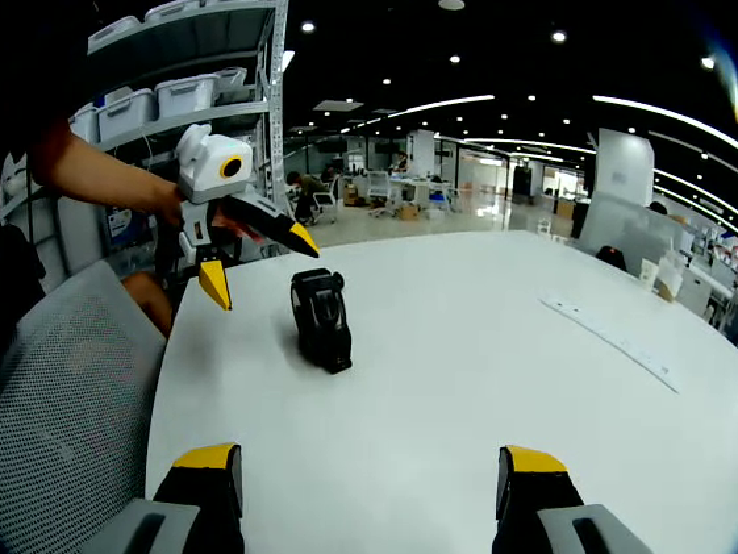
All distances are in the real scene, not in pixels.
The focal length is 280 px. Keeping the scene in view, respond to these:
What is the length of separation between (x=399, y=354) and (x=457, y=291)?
0.190m

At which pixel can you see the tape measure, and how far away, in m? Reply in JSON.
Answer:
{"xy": [321, 317], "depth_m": 0.272}

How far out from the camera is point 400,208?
4.794 metres

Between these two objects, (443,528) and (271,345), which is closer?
(443,528)

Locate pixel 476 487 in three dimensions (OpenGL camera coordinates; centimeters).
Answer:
(7.8, -14.6, -14.5)

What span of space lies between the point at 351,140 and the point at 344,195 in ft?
4.249

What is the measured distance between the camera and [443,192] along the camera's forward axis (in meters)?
4.932

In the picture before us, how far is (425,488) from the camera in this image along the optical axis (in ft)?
0.490

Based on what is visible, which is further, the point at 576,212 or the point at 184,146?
the point at 576,212

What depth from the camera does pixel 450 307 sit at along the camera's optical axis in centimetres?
38.9

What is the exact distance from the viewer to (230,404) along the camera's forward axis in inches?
8.87

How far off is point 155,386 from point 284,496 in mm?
251

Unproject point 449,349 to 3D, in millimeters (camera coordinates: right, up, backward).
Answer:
(92, -81, -300)

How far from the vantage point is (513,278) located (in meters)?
0.493

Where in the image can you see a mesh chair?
(38,411)

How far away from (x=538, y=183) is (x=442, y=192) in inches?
84.04

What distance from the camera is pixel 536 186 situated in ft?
15.674

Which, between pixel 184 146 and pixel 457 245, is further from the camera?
pixel 457 245

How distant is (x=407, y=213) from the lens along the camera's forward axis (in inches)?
184.21
